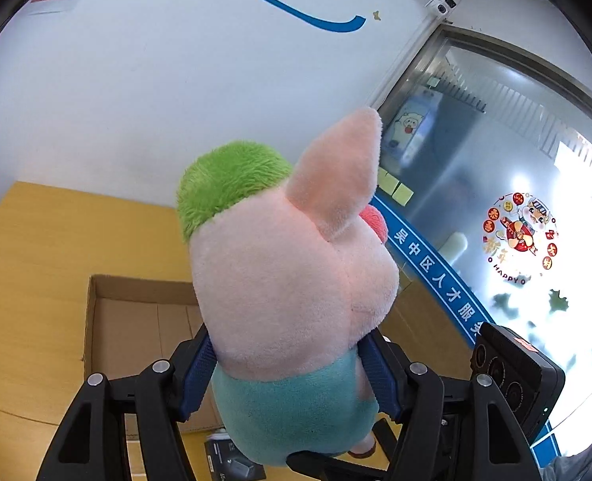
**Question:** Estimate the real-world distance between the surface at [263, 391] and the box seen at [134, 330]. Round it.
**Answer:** It's about 50cm.

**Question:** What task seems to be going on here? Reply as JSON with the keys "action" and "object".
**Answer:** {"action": "holding or moving", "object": "stuffed toy"}

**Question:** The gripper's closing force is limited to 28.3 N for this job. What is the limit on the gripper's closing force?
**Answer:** The gripper's closing force is limited to 28.3 N.

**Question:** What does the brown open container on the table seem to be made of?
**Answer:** It seems to be made of cardboard.

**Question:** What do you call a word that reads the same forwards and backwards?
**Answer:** A palindrome

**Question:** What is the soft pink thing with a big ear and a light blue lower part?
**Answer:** It is a plush toy animal that looks like a pig.

